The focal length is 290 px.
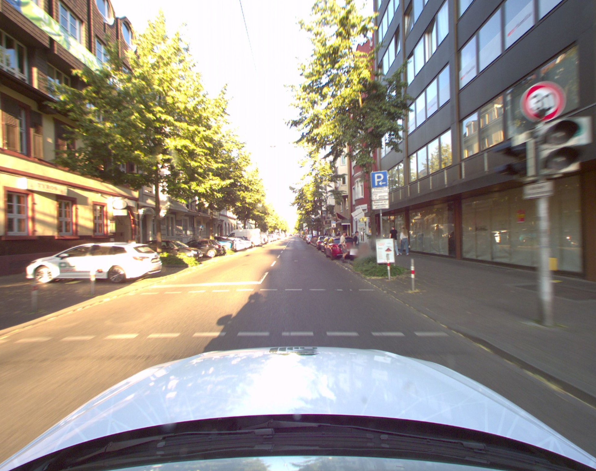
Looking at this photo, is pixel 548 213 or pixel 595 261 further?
pixel 548 213

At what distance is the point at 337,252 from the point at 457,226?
689 cm

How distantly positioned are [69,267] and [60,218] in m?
7.08

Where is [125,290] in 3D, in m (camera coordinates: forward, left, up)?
(8.95, 5.35, -1.69)

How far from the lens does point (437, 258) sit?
14.8 meters

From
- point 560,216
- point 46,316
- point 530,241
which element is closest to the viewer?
point 46,316

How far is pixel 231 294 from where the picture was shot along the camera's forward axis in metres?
7.78

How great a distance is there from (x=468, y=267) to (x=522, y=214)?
2565mm

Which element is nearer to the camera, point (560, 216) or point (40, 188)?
point (560, 216)

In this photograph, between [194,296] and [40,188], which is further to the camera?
[40,188]

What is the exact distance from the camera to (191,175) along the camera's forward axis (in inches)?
697

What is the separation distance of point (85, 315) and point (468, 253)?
13946 mm

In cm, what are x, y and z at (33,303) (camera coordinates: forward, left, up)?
(706, 652, -165)

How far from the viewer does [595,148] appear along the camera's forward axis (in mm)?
6152

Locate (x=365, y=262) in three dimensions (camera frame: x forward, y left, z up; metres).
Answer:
(12.72, -2.88, -1.13)

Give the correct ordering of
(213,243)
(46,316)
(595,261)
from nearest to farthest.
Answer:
(46,316), (595,261), (213,243)

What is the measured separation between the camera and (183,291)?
28.2ft

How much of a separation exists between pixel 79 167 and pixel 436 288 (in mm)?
15246

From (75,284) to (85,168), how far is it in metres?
6.32

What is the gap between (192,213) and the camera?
108ft

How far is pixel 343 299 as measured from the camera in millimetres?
7216

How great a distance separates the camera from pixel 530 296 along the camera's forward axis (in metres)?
6.42

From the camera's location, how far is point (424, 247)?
17.4 m
